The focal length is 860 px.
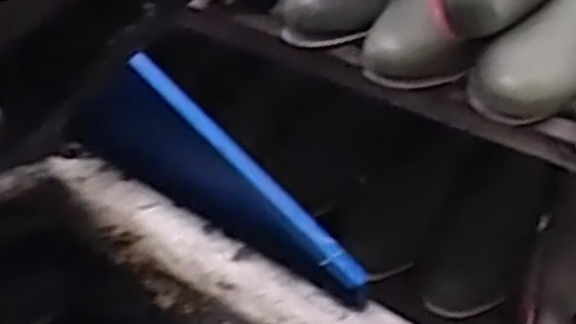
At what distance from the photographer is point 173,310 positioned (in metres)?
0.766

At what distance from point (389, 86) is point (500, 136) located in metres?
0.099

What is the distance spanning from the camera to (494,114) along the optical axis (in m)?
0.680

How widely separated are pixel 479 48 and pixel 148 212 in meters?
0.371

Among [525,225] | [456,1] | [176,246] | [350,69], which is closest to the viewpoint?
[456,1]

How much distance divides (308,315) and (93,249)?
21.1 centimetres

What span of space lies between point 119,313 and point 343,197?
1.009 feet

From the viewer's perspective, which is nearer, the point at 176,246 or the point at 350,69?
the point at 350,69

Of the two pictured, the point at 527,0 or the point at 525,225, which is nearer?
the point at 527,0

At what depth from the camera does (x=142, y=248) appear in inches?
32.27

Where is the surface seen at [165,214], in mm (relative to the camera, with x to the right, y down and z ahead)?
(-122, 52, 863)

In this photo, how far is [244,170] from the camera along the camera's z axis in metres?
0.794

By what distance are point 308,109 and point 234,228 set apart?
181 mm

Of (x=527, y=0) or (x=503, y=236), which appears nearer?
(x=527, y=0)

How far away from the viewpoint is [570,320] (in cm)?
76.4

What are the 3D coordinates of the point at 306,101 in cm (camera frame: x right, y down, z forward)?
(2.1, -6.7, 95.0)

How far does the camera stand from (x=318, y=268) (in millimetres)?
784

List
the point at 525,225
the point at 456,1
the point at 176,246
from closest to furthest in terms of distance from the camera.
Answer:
the point at 456,1, the point at 176,246, the point at 525,225

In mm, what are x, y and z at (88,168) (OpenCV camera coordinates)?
(-209, 7, 907)

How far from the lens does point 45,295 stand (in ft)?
2.527

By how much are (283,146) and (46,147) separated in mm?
258

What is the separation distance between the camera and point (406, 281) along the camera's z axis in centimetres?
85.7

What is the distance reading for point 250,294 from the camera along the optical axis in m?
0.789
